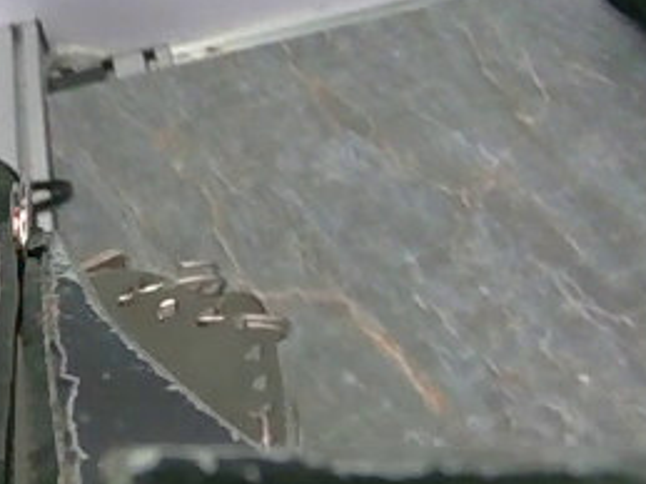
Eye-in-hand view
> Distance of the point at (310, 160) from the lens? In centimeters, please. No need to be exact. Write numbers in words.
Sixty-three centimetres
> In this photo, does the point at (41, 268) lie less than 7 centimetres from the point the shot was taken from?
No
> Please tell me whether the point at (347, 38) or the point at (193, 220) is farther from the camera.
The point at (347, 38)
